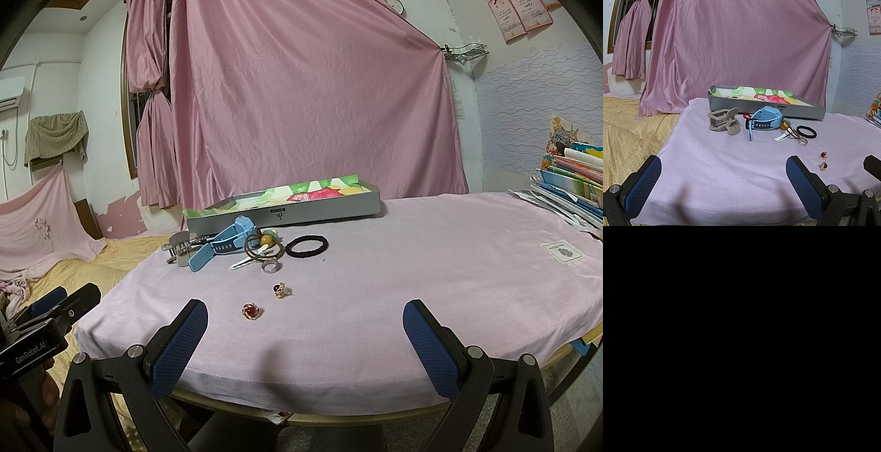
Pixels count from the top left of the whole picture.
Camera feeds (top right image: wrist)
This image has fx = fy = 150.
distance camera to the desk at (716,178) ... 16.4 centimeters
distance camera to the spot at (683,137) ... 23.5 centimeters
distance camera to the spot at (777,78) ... 119.5 centimeters
